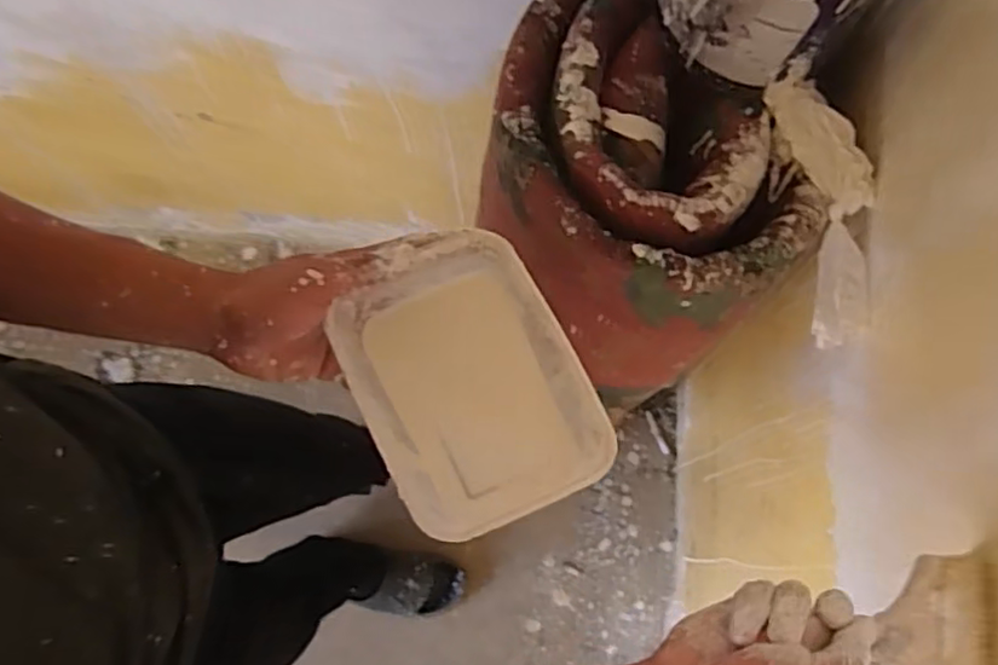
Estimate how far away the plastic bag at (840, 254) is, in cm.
66.3
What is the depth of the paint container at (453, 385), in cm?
44.0
